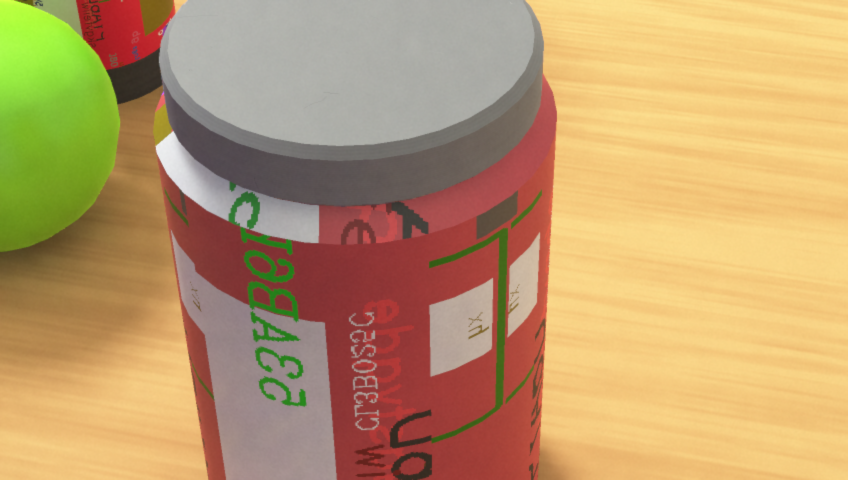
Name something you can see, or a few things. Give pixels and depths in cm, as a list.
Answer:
- jar [360,234]: 30.5 cm

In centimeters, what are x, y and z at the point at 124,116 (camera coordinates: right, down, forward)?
(-10.3, -4.2, 53.8)

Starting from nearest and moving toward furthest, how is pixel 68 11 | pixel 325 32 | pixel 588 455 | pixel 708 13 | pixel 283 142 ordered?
pixel 283 142 → pixel 325 32 → pixel 588 455 → pixel 68 11 → pixel 708 13

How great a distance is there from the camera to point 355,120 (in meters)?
0.302

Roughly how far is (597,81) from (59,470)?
23.6cm

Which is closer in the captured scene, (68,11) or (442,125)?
(442,125)

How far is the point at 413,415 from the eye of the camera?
1.115 ft

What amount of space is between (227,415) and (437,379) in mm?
53

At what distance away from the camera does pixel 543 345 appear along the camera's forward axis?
37.1 cm

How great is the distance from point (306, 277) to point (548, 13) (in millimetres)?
294

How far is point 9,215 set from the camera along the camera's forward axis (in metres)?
0.451

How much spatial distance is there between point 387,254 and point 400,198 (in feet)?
0.039

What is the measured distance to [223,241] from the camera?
1.037 ft

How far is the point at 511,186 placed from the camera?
316 millimetres

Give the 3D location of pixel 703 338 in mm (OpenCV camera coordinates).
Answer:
(81, 28, 454)

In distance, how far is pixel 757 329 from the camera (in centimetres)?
45.6

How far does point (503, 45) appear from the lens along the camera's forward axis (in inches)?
12.62

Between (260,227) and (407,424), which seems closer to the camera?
(260,227)
